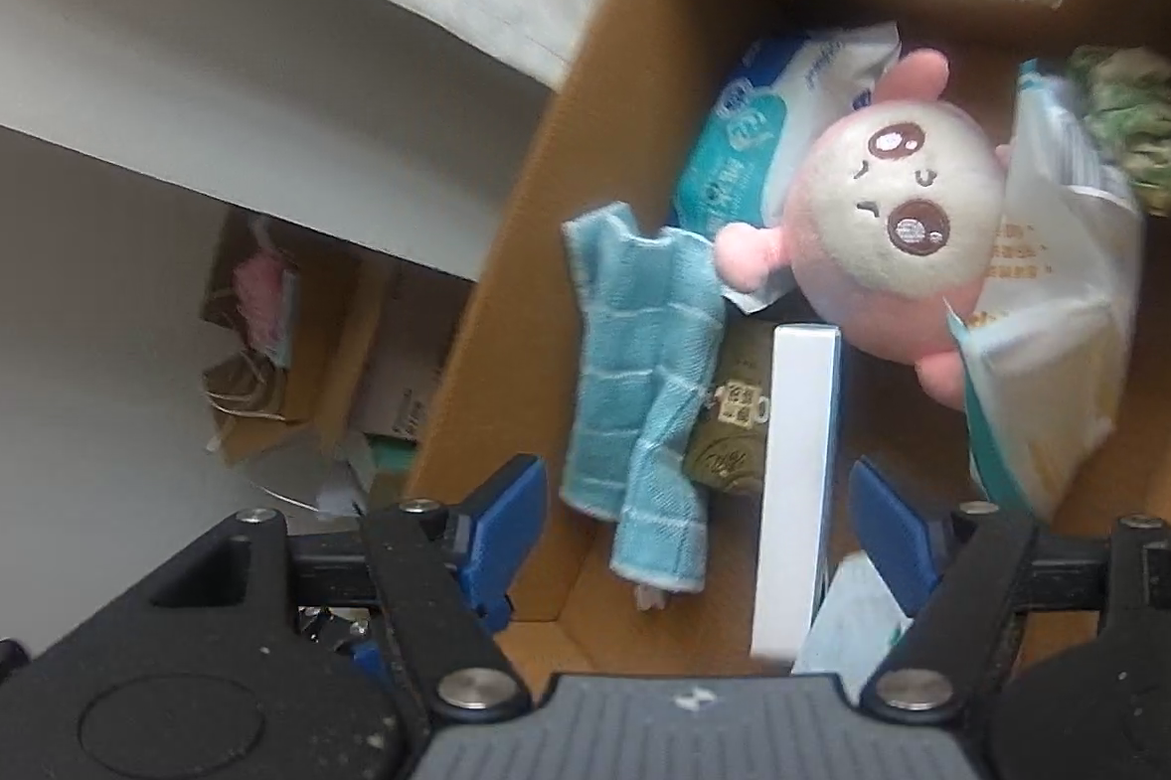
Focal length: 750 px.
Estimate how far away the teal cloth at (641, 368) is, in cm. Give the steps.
True span ≈ 14.6 cm
Endpoints: (640, 583), (643, 235)
Span in pixels = √((643 − 640)² + (583 − 235)²) = 348 px
Depth = focal length × true span / span in pixels = 750 × 14.6 / 348 = 31.5 cm
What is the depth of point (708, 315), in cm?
30.5
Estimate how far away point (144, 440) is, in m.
1.077
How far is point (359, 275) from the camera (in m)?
0.924
